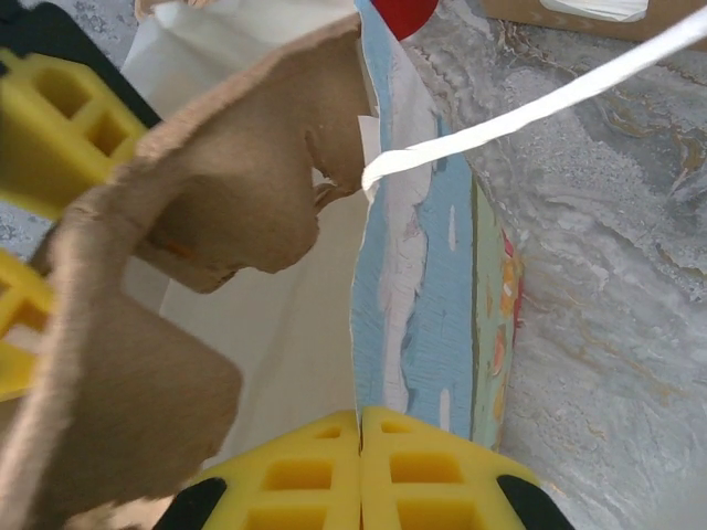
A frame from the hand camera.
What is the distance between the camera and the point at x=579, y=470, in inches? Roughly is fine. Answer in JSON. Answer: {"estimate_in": 11}
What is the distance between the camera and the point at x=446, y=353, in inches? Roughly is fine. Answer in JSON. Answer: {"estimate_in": 6}
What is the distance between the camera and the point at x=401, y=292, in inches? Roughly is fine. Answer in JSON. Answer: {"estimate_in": 5}
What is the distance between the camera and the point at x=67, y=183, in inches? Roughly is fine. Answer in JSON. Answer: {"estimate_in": 4}
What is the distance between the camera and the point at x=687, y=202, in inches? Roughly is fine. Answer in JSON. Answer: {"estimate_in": 11}
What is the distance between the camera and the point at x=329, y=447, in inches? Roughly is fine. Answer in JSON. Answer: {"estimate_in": 3}
